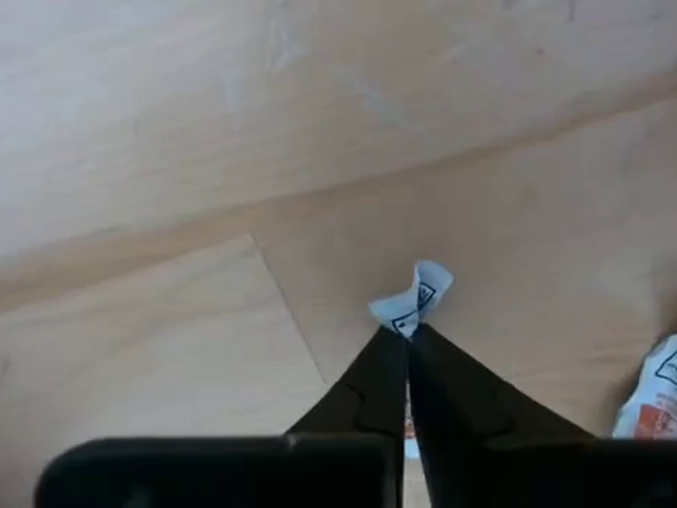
viewer distance to the surface at (113, 359) (centimeters)	11.7
less depth (the surface at (415, 30) vs the surface at (9, 195))	surface at (415, 30)
camera range to the surface at (210, 182) (centimeters)	9.1
the surface at (230, 230) distance from lens (centimeters)	9.6
the surface at (492, 157) depth (centimeters)	8.6
true distance the surface at (198, 260) to the surface at (9, 195) (centimeters)	4.0
spatial distance the surface at (210, 182) to the surface at (113, 359) (centimeters)	5.8
